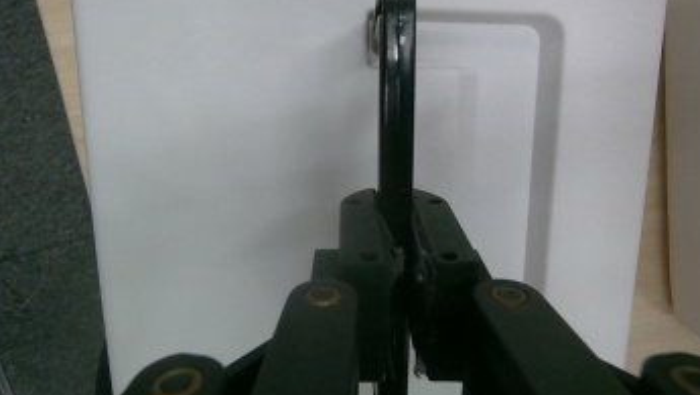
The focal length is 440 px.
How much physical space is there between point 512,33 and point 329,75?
7.1 centimetres

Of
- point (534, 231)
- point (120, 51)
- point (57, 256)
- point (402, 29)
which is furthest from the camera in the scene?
point (57, 256)

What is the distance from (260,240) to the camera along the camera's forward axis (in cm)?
17.6

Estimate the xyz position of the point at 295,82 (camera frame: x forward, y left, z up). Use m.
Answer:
(0.165, 0.021, 0.044)

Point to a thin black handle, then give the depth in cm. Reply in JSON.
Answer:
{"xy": [396, 108], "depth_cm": 8.9}

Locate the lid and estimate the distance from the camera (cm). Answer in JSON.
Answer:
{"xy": [224, 159], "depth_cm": 16.9}

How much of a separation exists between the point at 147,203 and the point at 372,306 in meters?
0.125

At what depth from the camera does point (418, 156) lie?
0.568 feet

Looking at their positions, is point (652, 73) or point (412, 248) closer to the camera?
point (412, 248)

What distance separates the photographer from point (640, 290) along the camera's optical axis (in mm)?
197

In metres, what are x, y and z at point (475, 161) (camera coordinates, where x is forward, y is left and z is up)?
(0.175, -0.050, 0.015)

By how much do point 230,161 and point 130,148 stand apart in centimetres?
3.8

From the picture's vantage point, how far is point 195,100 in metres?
0.164

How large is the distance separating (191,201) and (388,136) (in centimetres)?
10.7

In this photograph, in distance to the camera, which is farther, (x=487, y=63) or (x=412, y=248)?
(x=487, y=63)

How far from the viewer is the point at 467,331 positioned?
7.7 centimetres

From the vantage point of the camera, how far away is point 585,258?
0.185m

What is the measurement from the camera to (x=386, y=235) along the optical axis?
0.090 metres

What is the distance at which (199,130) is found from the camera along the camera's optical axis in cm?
16.6
